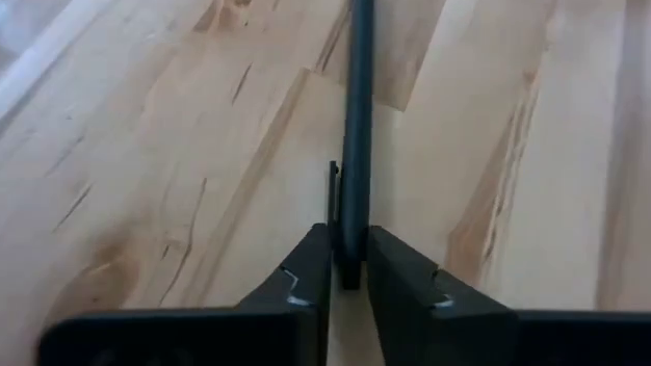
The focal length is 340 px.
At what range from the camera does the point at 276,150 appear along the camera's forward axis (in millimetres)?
94

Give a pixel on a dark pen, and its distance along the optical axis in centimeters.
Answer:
(357, 119), 9.6 centimeters

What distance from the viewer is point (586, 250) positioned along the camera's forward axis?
10.1 cm

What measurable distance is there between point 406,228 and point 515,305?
0.038 metres

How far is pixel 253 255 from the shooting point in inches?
3.35

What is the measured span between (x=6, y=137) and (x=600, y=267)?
171 mm

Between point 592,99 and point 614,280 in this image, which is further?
point 592,99

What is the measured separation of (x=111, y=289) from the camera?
7.9 cm

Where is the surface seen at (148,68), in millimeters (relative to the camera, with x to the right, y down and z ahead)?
(-52, -34, 99)

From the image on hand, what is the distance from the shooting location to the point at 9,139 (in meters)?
0.088

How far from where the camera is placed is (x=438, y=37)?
4.47 inches

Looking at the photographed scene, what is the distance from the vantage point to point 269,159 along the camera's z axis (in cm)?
9.3

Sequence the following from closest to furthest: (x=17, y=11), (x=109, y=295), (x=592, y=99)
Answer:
1. (x=109, y=295)
2. (x=17, y=11)
3. (x=592, y=99)

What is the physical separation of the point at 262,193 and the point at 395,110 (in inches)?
1.85

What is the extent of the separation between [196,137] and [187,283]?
3.8 centimetres

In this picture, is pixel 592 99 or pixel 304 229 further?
pixel 592 99

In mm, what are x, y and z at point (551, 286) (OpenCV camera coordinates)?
(65, 30, 96)

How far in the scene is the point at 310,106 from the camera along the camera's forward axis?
0.325 ft
